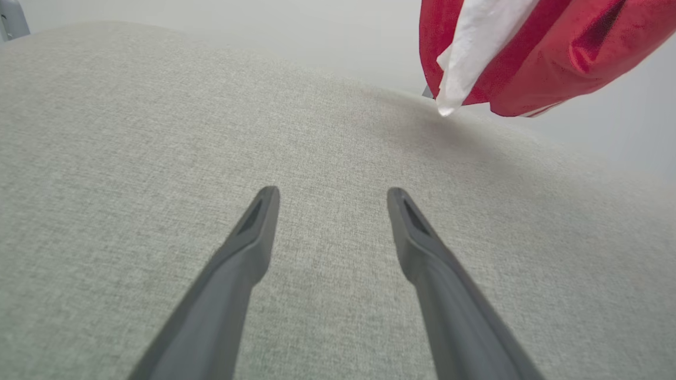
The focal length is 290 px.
When pixel [623, 303] and pixel [365, 328] are compared by camera distance, the farther is pixel [623, 303].
From the lens, pixel [481, 241] is about 19.6 centimeters away.
The depth of pixel [159, 61] exceeds that of pixel [107, 358] by 16.3 centimeters.
In camera coordinates, pixel [100, 376] has a depth of 10.8 centimeters.
From where the picture was taken, pixel [83, 374] is about 10.7 centimeters away.
